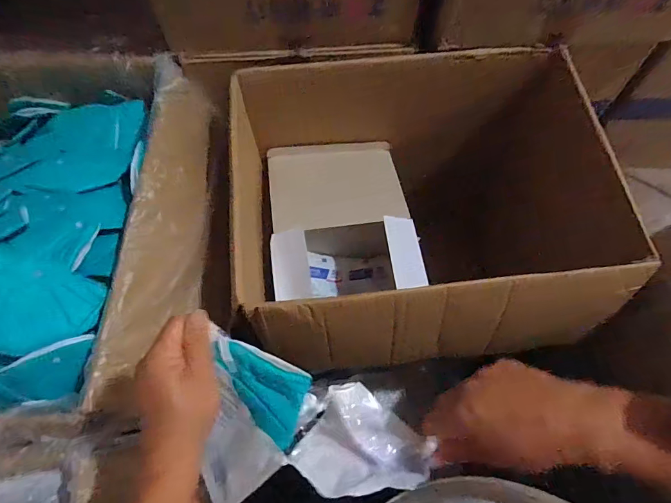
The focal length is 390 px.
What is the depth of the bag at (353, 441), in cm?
33.5
